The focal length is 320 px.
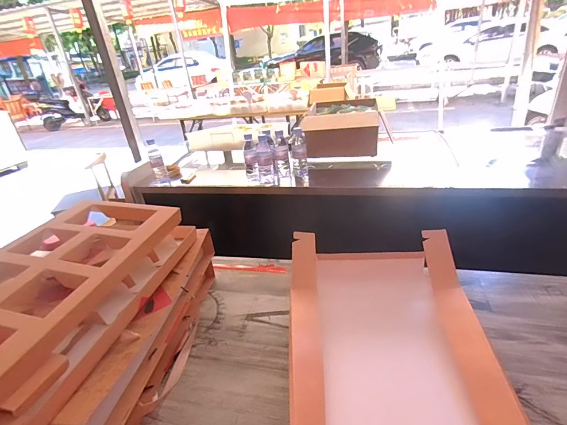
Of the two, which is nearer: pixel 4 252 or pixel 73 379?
pixel 73 379

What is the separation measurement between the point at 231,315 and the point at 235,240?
1.138 metres

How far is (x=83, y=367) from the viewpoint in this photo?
46.6 cm

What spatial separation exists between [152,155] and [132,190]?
190 mm

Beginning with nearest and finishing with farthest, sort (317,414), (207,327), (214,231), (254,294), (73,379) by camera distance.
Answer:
(73,379)
(317,414)
(207,327)
(254,294)
(214,231)

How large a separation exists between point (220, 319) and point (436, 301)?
0.483m

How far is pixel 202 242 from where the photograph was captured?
81.4 centimetres

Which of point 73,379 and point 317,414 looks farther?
point 317,414

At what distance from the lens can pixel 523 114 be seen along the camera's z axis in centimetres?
223.1

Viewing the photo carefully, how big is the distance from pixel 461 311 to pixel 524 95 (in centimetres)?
213.8

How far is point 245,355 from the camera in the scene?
2.141 ft

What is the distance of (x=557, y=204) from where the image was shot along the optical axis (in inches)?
39.29

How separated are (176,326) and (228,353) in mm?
154

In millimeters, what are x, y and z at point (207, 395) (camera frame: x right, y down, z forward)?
(-137, 330, 584)

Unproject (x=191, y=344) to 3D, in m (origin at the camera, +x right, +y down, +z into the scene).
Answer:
(-0.198, 0.283, 0.691)

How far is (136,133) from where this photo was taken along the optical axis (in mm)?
2572

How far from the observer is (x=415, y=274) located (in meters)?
0.763

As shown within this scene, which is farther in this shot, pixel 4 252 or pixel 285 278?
pixel 285 278

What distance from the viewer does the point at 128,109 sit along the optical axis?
8.269 ft

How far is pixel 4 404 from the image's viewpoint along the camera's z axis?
38.4cm

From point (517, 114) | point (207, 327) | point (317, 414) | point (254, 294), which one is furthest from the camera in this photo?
point (517, 114)

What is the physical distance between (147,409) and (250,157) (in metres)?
0.884

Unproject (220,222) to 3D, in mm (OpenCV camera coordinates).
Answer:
(-361, 58, 1844)
